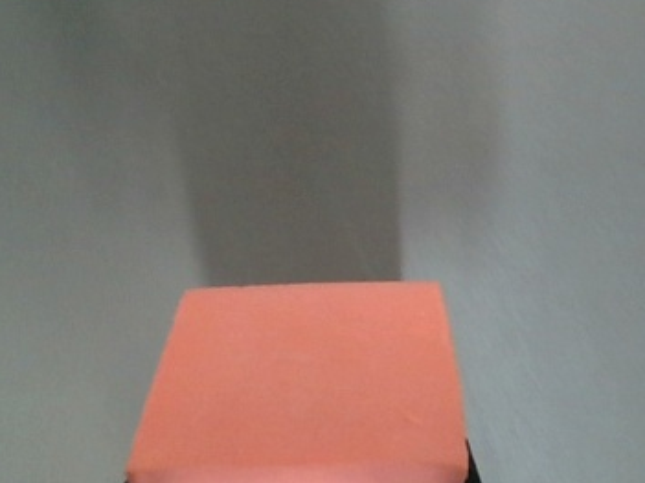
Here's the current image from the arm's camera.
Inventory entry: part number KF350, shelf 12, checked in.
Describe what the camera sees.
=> A block-like object with a flat orange-red face sits at the bottom of the view, in front of a plain grey surface. A darker band, which looks like a shadow, runs up the surface from the object to the top of the picture. The image is a little blurry and grainy.
How far away from the viewer does the orange block near (300, 474) sit?
=> Estimated at 125 millimetres.
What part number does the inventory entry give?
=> The part number is KF350.
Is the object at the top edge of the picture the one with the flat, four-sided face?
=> No, the object with the flat, four-sided face is at the bottom edge.
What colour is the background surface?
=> Grey.
